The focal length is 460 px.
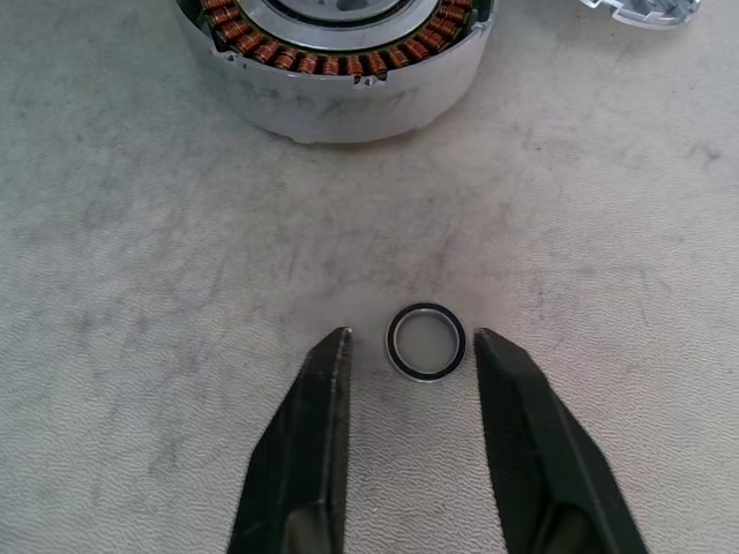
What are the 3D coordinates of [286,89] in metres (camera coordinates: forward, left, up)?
(0.105, 0.018, 0.044)

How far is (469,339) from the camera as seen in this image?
10.9 cm

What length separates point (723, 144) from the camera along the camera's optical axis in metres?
0.14

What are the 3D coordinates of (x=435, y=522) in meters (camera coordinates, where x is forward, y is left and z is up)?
(0.096, -0.015, -0.052)

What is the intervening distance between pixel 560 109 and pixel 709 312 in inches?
2.74

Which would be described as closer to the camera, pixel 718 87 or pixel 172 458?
pixel 172 458

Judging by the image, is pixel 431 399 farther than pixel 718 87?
No

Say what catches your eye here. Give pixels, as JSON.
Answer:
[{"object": "small dark ring", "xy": [426, 343]}]

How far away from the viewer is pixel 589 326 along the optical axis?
0.11 metres

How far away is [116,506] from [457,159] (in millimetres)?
117

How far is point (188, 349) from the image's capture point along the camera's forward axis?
10.5 cm

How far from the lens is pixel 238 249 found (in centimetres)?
11.6

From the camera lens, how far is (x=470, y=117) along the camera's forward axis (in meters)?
0.13

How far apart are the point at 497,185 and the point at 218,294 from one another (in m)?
0.08

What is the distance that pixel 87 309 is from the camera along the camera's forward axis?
10.8 centimetres

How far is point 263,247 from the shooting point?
116 millimetres

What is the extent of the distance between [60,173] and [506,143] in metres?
0.12
